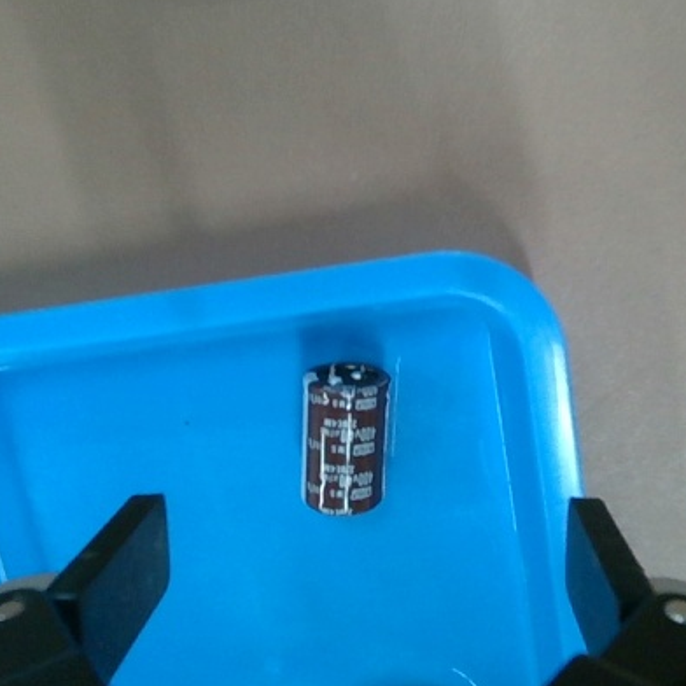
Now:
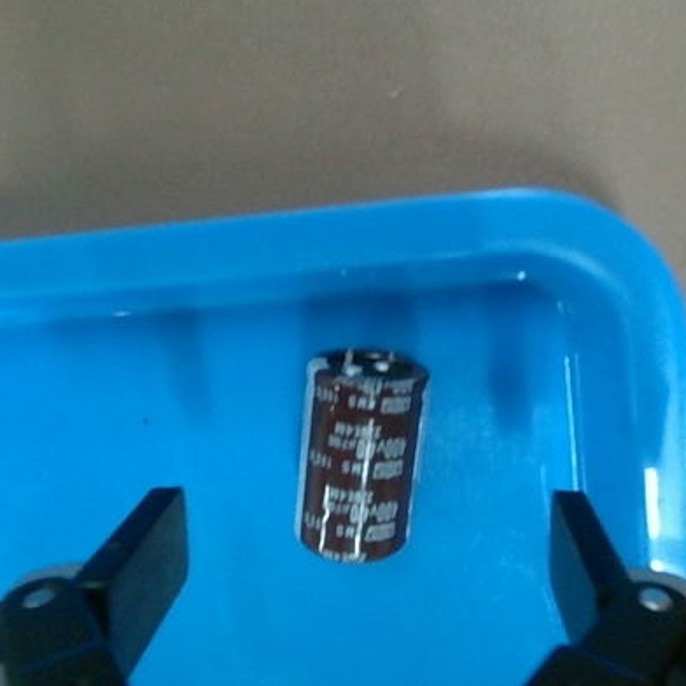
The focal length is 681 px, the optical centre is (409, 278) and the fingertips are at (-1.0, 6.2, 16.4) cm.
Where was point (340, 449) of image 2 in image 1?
[329, 436]
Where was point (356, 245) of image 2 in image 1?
[330, 297]
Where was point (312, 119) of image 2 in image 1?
[295, 197]
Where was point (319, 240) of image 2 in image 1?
[304, 295]
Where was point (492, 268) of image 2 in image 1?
[433, 304]
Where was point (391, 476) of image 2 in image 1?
[366, 454]
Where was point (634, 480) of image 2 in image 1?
[537, 451]
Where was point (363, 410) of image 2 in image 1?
[343, 409]
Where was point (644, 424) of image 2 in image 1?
[540, 413]
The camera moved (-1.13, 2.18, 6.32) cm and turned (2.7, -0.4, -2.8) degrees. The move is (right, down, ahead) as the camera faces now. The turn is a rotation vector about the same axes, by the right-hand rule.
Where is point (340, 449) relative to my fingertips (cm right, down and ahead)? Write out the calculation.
In image 1: (329, 436)
Lens distortion: small, but the point shifts too little to triangulate reliably
Depth ≈ 15.8 cm
Right of the camera = (x - centre x) · depth / focal length = (340 - 409) · 15.8 / 681 = -1.6 cm
Down from the camera = (y - centre y) · depth / focal length = (449 - 278) · 15.8 / 681 = 4.0 cm
From the fingertips = (right, down, depth) - fingertips = (-1.6, 4.0, 15.8) - (-1.0, 6.2, 16.4) = (-0.6, -2.2, -0.6) cm
Between the fingers? no
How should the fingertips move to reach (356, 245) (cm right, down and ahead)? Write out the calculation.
In image 1: (330, 297)
Lens distortion: small
Without the rotation = (330, 297) rotated by (-2.7, 0.4, 2.8) degrees = (333, 325)
Disparity in y = 325 - 245 = 80 px
Pixels from centre = 325 - 278 = 47 px
Depth = (focal length · move down - pixels from centre · move ahead) / disparity = (681 · 2.18 - 47 · 6.32) / 80 = (1484.58 - 297.04) / 80 = 1187.54 / 80 = 14.8 cm
Right of the camera = (x - centre x) · depth / focal length = (356 - 409) · 14.8 / 681 = -1.2 cm
Down from the camera = (y - centre y) · depth / focal length = (245 - 278) · 14.8 / 681 = -0.7 cm
From the fingertips = (right, down, depth) - fingertips = (-1.2, -0.7, 14.8) - (-1.0, 6.2, 16.4) = (-0.2, -6.9, -1.6) cm
Between the fingers? no
